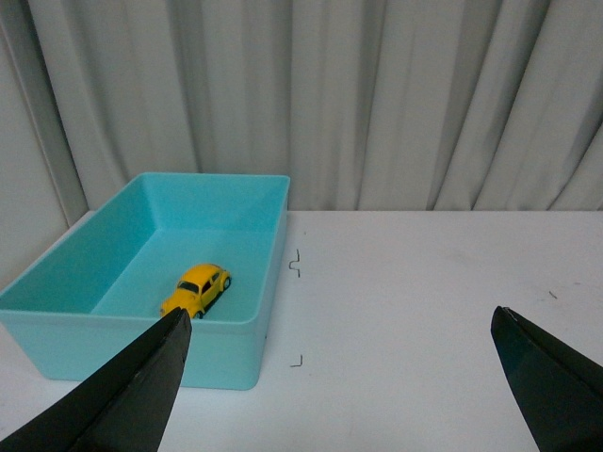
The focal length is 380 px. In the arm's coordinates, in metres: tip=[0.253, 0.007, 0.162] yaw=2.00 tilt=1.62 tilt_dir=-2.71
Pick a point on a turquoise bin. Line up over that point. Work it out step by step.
Turquoise bin: at (240, 351)
Going straight down, the gripper lands: below the picture
Offset right in the picture: about -0.057 m
Offset up in the picture: about 0.161 m
Picture right, in the arm's axes = (cos(yaw), sin(yaw)) = (cos(2.00), sin(2.00)) = (-0.416, 0.909)
Picture up, in the arm's axes = (-sin(yaw), cos(yaw)) = (-0.909, -0.416)
Move = offset right * picture right + offset up * picture up = -0.057 * (-0.416, 0.909) + 0.161 * (-0.909, -0.416) = (-0.123, -0.119) m
Target = tip + move = (0.253, 0.007) + (-0.123, -0.119) = (0.130, -0.112) m
Length of the move = sqrt((-0.123)^2 + (-0.119)^2) = 0.171 m
Lined up before the move (within 0.02 m)? 0.171 >= 0.02, so no
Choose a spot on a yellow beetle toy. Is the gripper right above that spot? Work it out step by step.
Yellow beetle toy: at (196, 289)
Going straight down, the gripper lands: below the picture
Offset right in the picture: about -0.121 m
Offset up in the picture: about 0.263 m
Picture right, in the arm's axes = (cos(yaw), sin(yaw)) = (cos(2.00), sin(2.00)) = (-0.416, 0.909)
Picture up, in the arm's axes = (-sin(yaw), cos(yaw)) = (-0.909, -0.416)
Move = offset right * picture right + offset up * picture up = -0.121 * (-0.416, 0.909) + 0.263 * (-0.909, -0.416) = (-0.189, -0.219) m
Target = tip + move = (0.253, 0.007) + (-0.189, -0.219) = (0.064, -0.212) m
Length of the move = sqrt((-0.189)^2 + (-0.219)^2) = 0.289 m
Lined up (within 0.02 m)? 0.289 >= 0.02, so no
